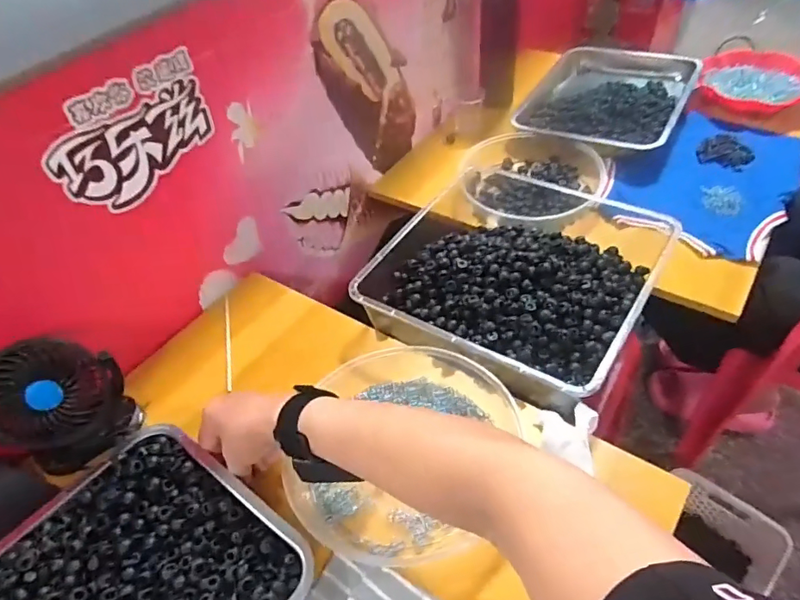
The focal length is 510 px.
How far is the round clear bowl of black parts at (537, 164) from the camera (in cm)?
82.1
